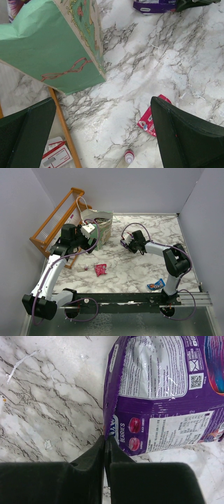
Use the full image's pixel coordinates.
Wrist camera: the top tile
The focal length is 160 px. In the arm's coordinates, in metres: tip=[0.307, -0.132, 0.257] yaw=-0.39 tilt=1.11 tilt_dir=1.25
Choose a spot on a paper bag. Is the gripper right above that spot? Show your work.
Paper bag: pixel (46, 49)
Where the gripper would land: (120, 111)
Gap right in the image: about -0.082 m
Gap up in the image: about 0.072 m
Image right, in the arm's axes = (cos(yaw), sin(yaw)) = (cos(-0.39), sin(-0.39)) = (0.925, -0.380)
Image up, in the arm's axes = (-sin(yaw), cos(yaw)) = (0.380, 0.925)
Move = gap right * image right + gap up * image up = -0.082 * (0.925, -0.380) + 0.072 * (0.380, 0.925) = (-0.048, 0.098) m
New position = tip + move = (0.307, -0.132) + (-0.048, 0.098) = (0.259, -0.034) m
Length of the move = sqrt((-0.048)^2 + 0.098^2) = 0.109 m
Lined up (within 0.02 m)? 0.109 >= 0.02, so no
